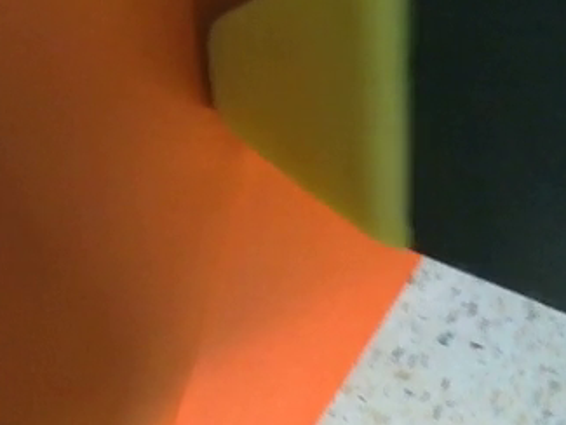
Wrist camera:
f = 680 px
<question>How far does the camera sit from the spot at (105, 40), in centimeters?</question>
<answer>9.5</answer>
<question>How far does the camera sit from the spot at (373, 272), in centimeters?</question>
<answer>13.3</answer>
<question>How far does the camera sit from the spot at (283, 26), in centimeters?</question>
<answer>8.5</answer>
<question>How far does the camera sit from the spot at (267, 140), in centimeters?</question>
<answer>9.5</answer>
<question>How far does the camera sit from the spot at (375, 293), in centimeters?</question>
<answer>13.5</answer>
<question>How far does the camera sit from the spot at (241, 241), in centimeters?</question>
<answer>11.4</answer>
